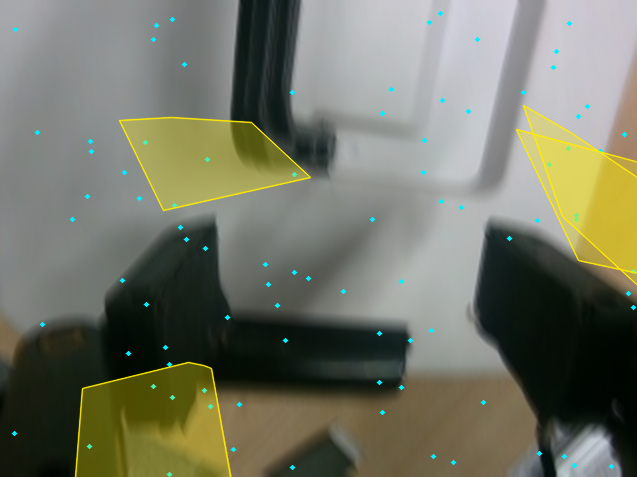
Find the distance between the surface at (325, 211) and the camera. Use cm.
12.6 cm
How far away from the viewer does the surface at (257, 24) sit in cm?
7.0 cm
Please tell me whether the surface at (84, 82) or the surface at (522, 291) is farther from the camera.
the surface at (84, 82)
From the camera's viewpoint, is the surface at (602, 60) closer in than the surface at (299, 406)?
yes
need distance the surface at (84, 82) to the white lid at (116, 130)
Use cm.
1.4 cm
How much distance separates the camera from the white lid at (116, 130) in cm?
11.4 cm
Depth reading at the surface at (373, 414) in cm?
17.1 cm
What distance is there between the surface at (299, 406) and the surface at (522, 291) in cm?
10.9 cm
